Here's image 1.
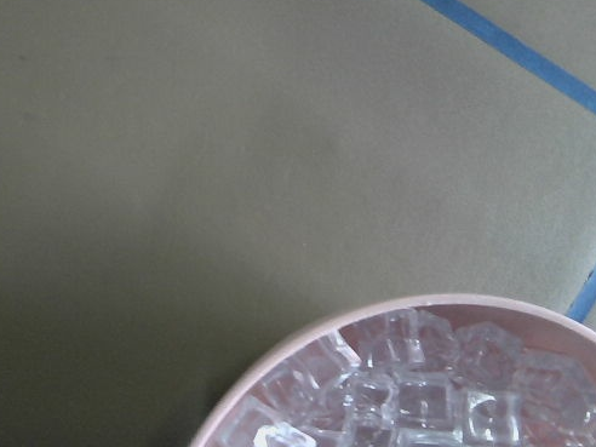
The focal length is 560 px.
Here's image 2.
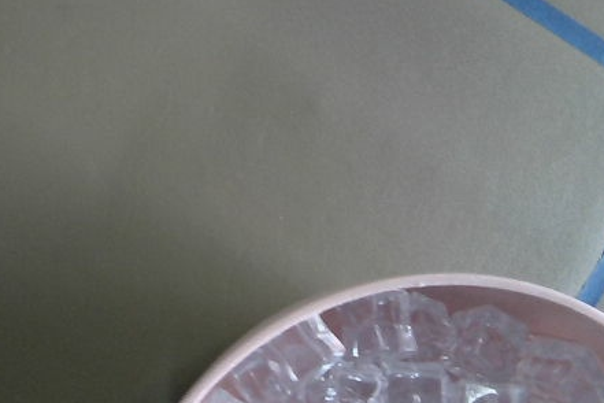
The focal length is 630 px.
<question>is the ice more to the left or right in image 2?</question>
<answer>right</answer>
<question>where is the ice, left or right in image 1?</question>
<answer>right</answer>
